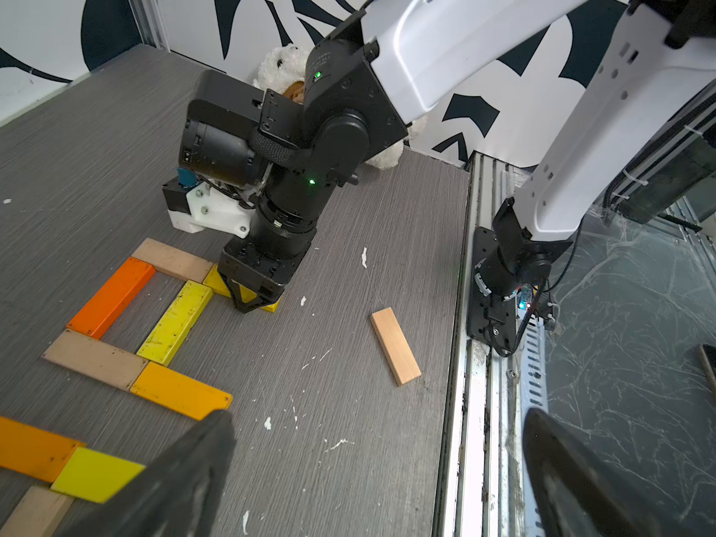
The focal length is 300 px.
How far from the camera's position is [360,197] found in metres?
0.518

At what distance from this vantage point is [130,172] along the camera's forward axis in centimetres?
45.7

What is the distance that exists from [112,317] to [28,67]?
46.0cm

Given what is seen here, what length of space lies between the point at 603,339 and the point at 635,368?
55 mm

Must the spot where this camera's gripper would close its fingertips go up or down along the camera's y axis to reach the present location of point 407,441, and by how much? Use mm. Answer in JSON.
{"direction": "down", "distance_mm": 134}

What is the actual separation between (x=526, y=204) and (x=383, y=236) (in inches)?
8.36

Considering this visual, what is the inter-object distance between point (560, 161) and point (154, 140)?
582 millimetres

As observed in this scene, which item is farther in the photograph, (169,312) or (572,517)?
(169,312)

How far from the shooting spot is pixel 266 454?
313mm

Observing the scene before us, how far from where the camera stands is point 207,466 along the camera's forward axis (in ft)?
0.286

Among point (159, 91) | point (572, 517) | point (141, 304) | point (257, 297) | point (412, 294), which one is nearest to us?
point (572, 517)

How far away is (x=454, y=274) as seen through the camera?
47.2cm

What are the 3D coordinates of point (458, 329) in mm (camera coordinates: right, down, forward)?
(145, 81, 427)

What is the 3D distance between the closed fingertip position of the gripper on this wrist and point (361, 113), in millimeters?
172

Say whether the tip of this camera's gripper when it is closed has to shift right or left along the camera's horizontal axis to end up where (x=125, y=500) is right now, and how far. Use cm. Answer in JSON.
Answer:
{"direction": "left", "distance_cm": 5.1}

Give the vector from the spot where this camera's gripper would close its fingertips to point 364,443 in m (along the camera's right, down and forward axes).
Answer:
(0.003, 0.131, 0.236)

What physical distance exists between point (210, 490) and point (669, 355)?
26.30 inches

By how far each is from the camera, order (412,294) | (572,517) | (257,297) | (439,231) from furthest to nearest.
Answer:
1. (439,231)
2. (412,294)
3. (257,297)
4. (572,517)

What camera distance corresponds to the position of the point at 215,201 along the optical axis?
0.928 feet

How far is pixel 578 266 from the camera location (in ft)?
1.745

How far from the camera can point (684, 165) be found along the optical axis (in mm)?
523

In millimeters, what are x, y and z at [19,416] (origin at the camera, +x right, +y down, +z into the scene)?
(-310, 127, 294)

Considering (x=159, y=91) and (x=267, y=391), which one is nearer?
(x=267, y=391)

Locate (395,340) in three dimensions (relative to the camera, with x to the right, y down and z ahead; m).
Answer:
(0.050, 0.085, 0.385)

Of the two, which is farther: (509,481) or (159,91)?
(159,91)

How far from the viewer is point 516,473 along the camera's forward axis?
0.342 meters

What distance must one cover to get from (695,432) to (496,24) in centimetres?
57.7
